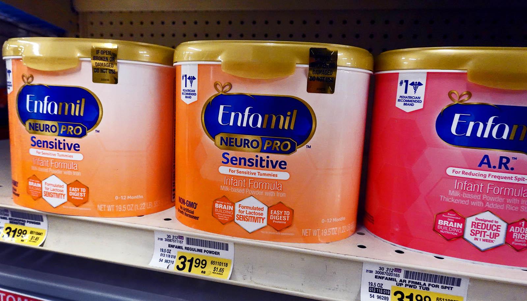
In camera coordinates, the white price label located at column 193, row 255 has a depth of 35.9 centimeters.
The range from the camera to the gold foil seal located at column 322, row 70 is 33.0 centimeters.
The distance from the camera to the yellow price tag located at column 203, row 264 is 35.4 centimeters.
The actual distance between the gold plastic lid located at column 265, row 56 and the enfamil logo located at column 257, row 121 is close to 4.9 centimeters.
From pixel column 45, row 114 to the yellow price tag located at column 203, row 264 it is 18.1 centimeters.
